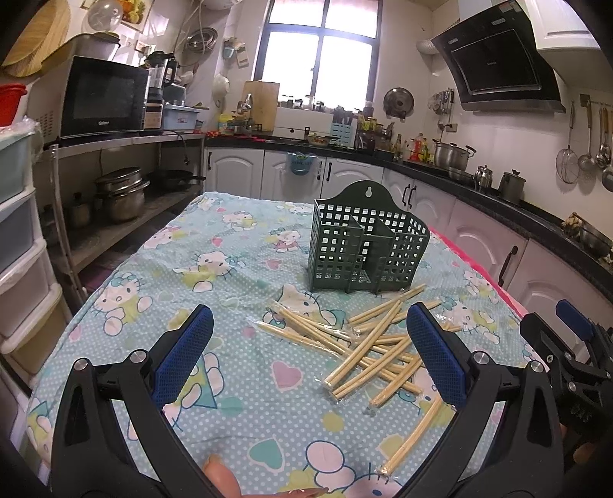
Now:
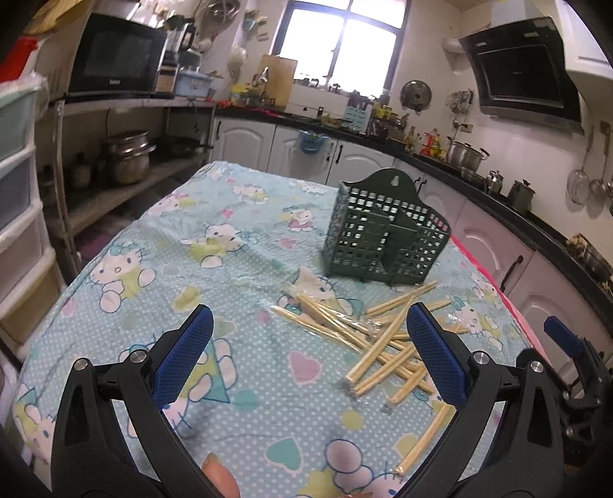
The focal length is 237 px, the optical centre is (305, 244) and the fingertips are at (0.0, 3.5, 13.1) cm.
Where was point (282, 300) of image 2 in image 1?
[267, 316]
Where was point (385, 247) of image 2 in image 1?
[368, 257]
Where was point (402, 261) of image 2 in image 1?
[384, 269]
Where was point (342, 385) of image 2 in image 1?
[322, 390]
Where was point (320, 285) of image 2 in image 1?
[304, 300]
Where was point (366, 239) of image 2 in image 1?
[344, 251]
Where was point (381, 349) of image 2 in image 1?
[363, 354]
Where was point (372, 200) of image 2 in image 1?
[348, 213]
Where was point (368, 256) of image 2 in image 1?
[348, 267]
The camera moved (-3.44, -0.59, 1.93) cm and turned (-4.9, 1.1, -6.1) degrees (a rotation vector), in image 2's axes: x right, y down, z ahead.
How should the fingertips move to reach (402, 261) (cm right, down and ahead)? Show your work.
Same point in image 1: (384, 269)
Lens distortion: too large to triangulate
Depth by eye ~ 33.5 cm
Right of the camera ~ 14.6 cm
Down from the camera ~ 2.6 cm
From the fingertips = (right, down, depth) - fingertips = (14.6, 2.6, 33.5) - (0.0, 3.5, 13.1) = (14.6, -0.9, 20.4) cm
Between the fingers? no
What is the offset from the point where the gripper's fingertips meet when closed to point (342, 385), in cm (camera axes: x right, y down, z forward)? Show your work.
Same point in image 1: (322, 390)
Lens distortion: too large to triangulate
Depth by eye ~ 18.7 cm
Right of the camera ~ 3.3 cm
Down from the camera ~ 12.8 cm
From the fingertips = (right, down, depth) - fingertips = (3.3, 12.8, 18.7) - (0.0, 3.5, 13.1) = (3.3, 9.3, 5.6) cm
Between the fingers? no
